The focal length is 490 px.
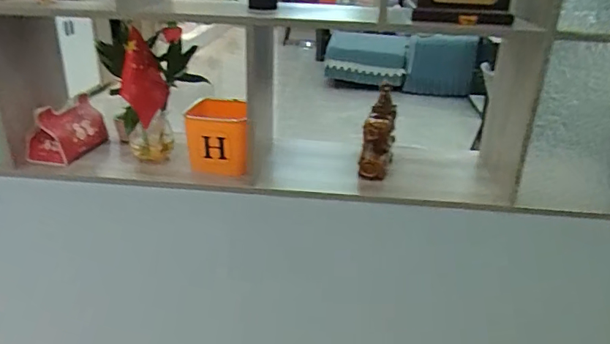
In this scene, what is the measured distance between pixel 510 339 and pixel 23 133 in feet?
4.35

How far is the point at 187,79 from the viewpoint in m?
1.11

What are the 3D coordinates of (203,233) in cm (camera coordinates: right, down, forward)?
(-33.2, 20.0, 159.7)

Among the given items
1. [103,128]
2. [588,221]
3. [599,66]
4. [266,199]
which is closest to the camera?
[599,66]

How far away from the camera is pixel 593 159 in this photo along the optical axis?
1004mm

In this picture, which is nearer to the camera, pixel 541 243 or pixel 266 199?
pixel 541 243

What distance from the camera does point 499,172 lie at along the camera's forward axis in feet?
3.79

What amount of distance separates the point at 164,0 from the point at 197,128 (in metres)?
0.34

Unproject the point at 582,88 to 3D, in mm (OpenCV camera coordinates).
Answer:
(538, -161, 944)

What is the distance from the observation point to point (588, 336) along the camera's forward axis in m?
1.23

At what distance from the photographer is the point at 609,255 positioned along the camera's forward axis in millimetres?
1128

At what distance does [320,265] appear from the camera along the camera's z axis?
144.1cm

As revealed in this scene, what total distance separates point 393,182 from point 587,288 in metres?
0.54

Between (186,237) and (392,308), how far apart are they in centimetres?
71.3

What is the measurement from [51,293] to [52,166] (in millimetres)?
921

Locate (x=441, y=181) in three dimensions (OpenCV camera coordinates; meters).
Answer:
(0.324, 0.023, 1.157)

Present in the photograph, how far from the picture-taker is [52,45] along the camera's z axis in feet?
3.70

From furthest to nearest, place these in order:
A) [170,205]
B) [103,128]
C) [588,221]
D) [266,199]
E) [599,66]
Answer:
[170,205] → [266,199] → [103,128] → [588,221] → [599,66]

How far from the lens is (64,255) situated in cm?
185.6

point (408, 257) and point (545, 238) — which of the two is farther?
point (408, 257)

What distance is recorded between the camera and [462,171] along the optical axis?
118.9 centimetres

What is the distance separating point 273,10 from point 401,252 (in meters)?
0.67

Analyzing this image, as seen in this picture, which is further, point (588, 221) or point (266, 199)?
point (266, 199)
